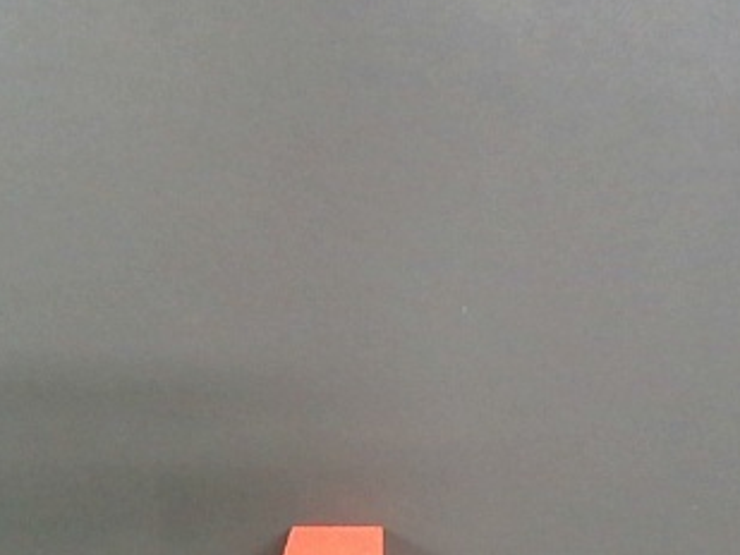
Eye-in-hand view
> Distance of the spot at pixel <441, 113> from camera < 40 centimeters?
nope
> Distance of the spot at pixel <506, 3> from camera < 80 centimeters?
yep
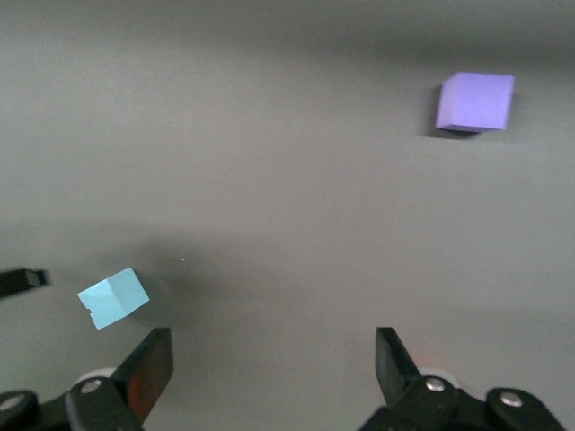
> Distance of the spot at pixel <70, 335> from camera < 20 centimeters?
nope
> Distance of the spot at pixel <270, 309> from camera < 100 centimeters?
yep
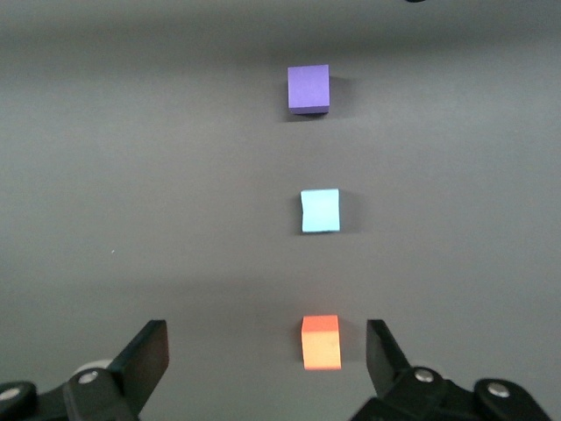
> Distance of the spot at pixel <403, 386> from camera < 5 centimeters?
nope
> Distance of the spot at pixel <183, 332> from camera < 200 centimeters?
yep
